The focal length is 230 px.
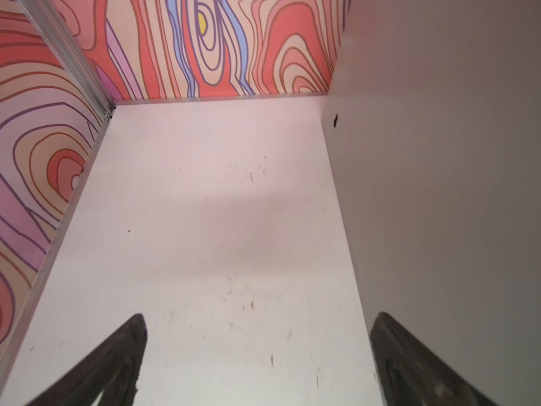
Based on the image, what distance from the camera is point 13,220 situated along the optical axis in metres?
0.335

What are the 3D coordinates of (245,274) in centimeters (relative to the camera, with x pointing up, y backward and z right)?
(-9.8, -33.5, -3.7)

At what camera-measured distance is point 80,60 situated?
1.455ft

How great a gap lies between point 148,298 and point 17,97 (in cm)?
37.2

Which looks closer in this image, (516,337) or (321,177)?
(516,337)

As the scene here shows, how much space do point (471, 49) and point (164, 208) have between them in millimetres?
403

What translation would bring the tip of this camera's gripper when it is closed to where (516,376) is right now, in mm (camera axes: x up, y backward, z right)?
(-40, -39, 141)

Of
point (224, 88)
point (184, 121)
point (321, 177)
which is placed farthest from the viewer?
point (224, 88)

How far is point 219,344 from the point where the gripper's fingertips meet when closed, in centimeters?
23.8

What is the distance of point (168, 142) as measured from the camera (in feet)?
1.508

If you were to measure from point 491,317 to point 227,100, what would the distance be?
1.776ft

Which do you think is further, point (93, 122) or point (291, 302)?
point (93, 122)

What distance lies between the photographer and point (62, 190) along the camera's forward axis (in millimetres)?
420

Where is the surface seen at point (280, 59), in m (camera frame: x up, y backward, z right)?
(0.292, -0.489, 0.020)

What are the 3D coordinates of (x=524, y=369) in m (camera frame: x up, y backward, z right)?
(-0.083, -0.130, 0.135)

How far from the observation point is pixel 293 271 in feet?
1.113

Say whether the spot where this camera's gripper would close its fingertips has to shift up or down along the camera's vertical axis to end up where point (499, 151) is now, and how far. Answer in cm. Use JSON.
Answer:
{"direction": "up", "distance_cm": 7.7}

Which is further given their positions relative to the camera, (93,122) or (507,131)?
(93,122)

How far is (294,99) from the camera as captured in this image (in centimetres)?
53.6

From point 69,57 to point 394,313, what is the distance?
0.677 metres

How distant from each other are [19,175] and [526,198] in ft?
1.919

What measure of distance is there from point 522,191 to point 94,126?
27.08 inches

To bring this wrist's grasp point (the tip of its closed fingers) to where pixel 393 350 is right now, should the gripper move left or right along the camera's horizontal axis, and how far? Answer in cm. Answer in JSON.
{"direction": "right", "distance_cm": 4.9}

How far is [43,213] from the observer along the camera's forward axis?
1.263ft

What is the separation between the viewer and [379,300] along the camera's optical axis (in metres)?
0.274

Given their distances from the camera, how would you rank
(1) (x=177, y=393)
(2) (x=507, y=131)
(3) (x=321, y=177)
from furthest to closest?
(3) (x=321, y=177)
(1) (x=177, y=393)
(2) (x=507, y=131)

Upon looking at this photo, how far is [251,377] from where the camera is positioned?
27.7cm
